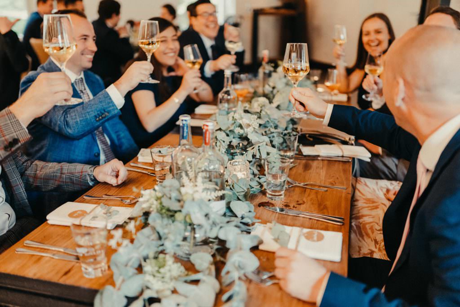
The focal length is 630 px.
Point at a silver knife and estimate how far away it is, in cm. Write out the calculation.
Position in the image: (307, 215)
Edge pixels: (263, 206), (342, 221)
Size in pixels = √((342 − 263)² + (221 − 206)²) = 80 px
Physical size ≈ 18.9 cm
Depth = focal length × physical size ÷ size in pixels = 630 × 18.9 ÷ 80 = 148.8 cm
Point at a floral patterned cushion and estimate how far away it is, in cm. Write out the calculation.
Position in the image: (369, 216)
Edge pixels: (363, 255), (376, 180)
Size in pixels = √((376 − 363)² + (255 − 180)²) = 76 px
Physical size ≈ 23.8 cm
Depth = focal length × physical size ÷ size in pixels = 630 × 23.8 ÷ 76 = 197.3 cm
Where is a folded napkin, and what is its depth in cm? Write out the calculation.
Position in the image: (304, 242)
Edge pixels: (250, 233), (341, 248)
Size in pixels = √((341 − 250)² + (248 − 233)²) = 92 px
Physical size ≈ 19.8 cm
Depth = focal length × physical size ÷ size in pixels = 630 × 19.8 ÷ 92 = 135.6 cm
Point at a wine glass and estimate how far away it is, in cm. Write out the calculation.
Position in the image: (59, 43)
Edge pixels: (54, 14), (70, 103)
Size in pixels = √((70 − 54)² + (103 − 14)²) = 90 px
Physical size ≈ 24.7 cm
Depth = focal length × physical size ÷ size in pixels = 630 × 24.7 ÷ 90 = 172.9 cm
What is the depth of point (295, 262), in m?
1.26
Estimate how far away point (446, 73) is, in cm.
124.2
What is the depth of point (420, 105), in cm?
128.7
